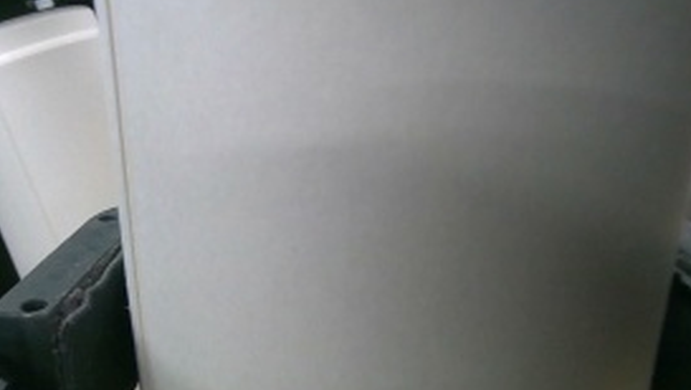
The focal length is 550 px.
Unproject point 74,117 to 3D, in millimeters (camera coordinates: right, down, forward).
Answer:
(-99, -28, 197)

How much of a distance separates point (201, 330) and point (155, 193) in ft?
0.05

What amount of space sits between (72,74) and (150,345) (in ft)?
0.53

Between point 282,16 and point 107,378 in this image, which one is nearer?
point 282,16

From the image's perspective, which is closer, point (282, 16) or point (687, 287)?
point (282, 16)

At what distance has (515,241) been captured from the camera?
0.183 ft

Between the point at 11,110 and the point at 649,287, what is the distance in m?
0.20

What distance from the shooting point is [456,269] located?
0.183ft

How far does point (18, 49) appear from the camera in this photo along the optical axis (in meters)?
0.19

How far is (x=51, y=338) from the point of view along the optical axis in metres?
0.06

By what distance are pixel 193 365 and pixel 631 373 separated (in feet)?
0.18

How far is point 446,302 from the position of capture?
2.25 inches

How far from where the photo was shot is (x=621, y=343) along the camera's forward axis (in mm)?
66

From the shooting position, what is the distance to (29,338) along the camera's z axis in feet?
0.21

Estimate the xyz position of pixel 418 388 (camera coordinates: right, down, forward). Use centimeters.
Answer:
(0.8, 2.1, 6.1)

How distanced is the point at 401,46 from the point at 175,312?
0.04 meters

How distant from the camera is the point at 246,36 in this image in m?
0.05

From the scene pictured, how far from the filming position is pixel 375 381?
60 mm

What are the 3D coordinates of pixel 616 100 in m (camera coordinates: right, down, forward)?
(0.026, -0.009, 0.053)

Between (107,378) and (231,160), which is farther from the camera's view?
(107,378)

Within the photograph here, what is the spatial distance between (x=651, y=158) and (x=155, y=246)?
0.05 meters
